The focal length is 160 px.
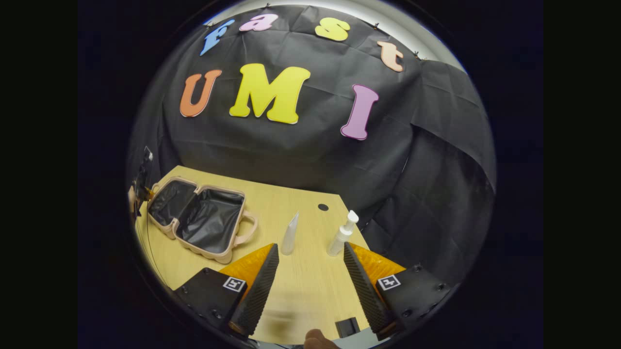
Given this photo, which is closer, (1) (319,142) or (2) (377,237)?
(1) (319,142)

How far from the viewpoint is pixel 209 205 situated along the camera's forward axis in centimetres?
51.0

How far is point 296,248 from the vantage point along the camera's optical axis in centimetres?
47.2

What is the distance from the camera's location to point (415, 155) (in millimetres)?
804

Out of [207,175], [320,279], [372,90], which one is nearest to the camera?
[320,279]

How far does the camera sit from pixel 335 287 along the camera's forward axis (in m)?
0.34

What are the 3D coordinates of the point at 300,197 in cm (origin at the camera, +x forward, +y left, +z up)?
(78.0, 6.7, -11.9)

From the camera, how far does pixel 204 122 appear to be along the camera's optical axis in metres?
0.61

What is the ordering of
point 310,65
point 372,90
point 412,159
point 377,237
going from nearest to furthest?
point 310,65 < point 372,90 < point 412,159 < point 377,237

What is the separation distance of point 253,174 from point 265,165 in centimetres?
9.6

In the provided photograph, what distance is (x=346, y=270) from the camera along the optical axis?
0.42 meters

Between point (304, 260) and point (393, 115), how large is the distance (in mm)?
917

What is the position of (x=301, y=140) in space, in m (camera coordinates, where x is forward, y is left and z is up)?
(0.699, 0.059, 0.195)

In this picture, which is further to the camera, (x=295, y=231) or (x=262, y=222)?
(x=262, y=222)

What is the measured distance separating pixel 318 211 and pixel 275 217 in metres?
0.21

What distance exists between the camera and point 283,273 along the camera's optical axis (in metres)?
0.36

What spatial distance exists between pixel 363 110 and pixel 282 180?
1.942 ft

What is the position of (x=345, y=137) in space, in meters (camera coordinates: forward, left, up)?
(0.726, -0.162, 0.222)

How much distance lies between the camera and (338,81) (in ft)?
1.93

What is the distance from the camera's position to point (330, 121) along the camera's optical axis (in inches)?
26.16

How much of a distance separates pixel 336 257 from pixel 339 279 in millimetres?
101

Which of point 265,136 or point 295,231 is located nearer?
point 295,231

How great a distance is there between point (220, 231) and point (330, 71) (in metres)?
0.90
